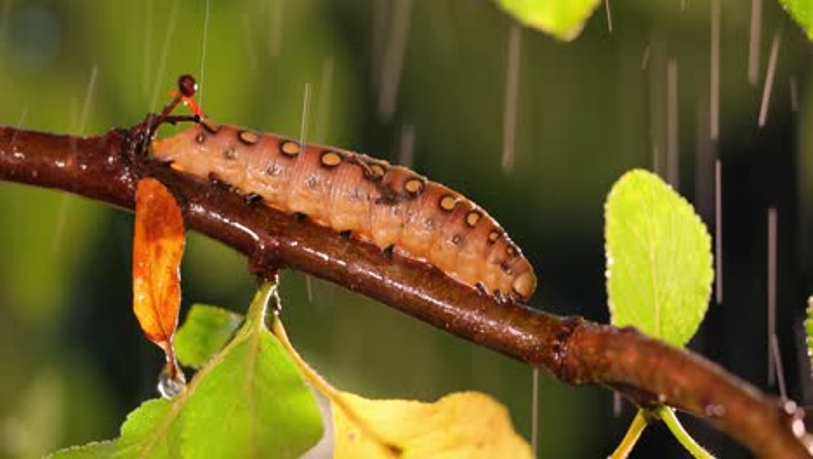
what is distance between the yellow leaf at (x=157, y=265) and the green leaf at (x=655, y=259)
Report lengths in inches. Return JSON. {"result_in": 3.6}
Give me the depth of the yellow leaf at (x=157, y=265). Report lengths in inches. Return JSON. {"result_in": 14.8}
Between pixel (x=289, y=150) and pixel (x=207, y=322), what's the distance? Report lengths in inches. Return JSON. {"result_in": 1.5}
